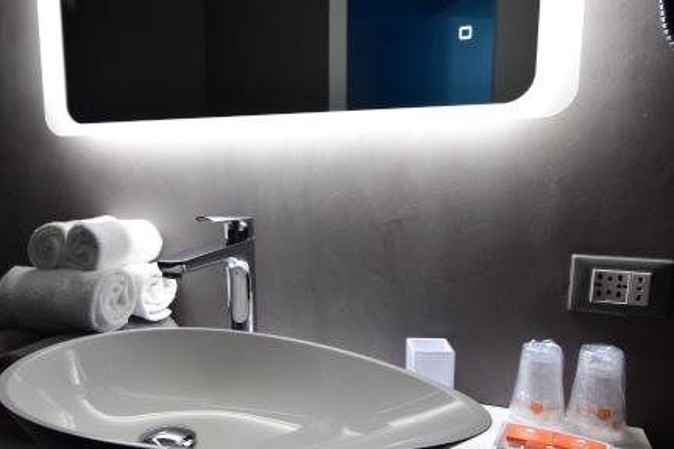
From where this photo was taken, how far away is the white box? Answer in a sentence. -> From the lens, the white box is about 74.3 cm away.
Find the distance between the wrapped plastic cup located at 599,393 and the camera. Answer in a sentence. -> From the lens, the wrapped plastic cup located at 599,393 is about 68.1 cm away.
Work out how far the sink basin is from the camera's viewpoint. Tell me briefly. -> The camera depth at the sink basin is 73.7 cm.
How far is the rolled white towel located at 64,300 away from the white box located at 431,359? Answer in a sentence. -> As the crow flies, the rolled white towel located at 64,300 to the white box located at 431,359 is 46.1 cm.
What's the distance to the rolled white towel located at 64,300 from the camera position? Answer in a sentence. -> The distance from the camera to the rolled white towel located at 64,300 comes out to 79.1 cm.
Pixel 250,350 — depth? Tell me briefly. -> Pixel 250,350 sits 75.0 cm from the camera.
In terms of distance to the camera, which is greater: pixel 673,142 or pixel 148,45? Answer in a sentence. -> Checking pixel 673,142 against pixel 148,45, the farther from the camera turns out to be pixel 148,45.
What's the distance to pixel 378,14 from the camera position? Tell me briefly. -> The photo places pixel 378,14 at a depth of 77.4 cm.
